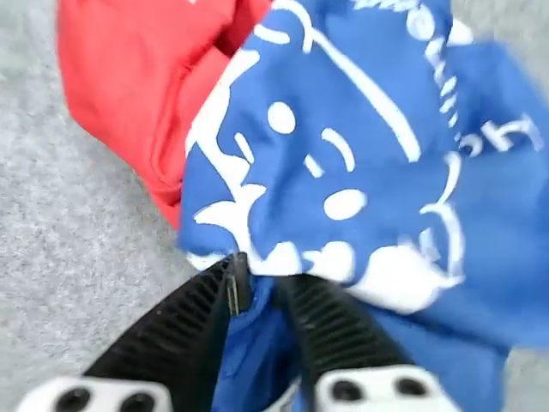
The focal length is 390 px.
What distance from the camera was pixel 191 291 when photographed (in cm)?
11.0

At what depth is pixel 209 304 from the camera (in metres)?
0.10

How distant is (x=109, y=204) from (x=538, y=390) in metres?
0.29

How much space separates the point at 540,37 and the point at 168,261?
243 millimetres

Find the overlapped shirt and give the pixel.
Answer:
(146, 93)

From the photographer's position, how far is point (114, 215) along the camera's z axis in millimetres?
220

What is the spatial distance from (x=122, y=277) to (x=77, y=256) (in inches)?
1.08

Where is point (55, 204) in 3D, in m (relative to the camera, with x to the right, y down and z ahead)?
(-0.115, 0.002, 0.217)

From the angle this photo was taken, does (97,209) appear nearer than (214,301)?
No

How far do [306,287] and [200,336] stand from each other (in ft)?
0.12

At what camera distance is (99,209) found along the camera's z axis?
0.22 metres

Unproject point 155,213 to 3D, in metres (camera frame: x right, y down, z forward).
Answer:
(-0.061, 0.007, 0.221)

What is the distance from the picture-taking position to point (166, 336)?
0.09 metres

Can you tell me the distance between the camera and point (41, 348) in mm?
230

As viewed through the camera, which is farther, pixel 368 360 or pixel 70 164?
pixel 70 164

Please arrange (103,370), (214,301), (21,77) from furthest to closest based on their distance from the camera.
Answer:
(21,77) → (214,301) → (103,370)

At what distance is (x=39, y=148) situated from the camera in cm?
21.1

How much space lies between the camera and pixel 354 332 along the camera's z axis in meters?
0.09
